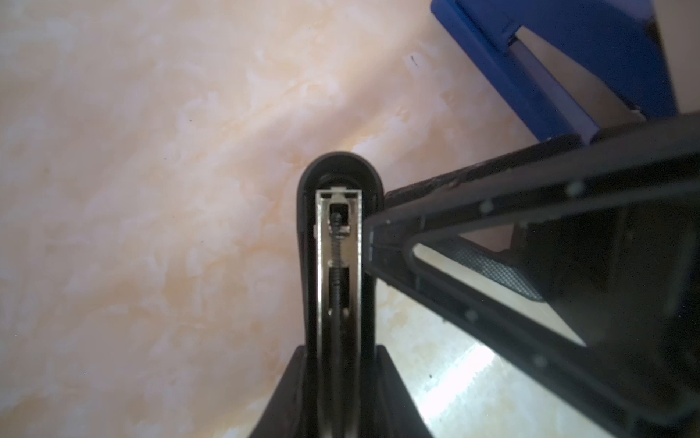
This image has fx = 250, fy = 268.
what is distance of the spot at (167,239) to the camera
It's about 11.6 centimeters away.
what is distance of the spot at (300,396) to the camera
It's about 6.4 centimeters away.
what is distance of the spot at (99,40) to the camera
It's about 12.3 centimeters away.
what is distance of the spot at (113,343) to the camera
It's about 10.7 centimeters away.
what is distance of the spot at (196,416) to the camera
It's about 10.9 centimeters away.
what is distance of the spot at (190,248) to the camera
It's about 11.7 centimeters away.
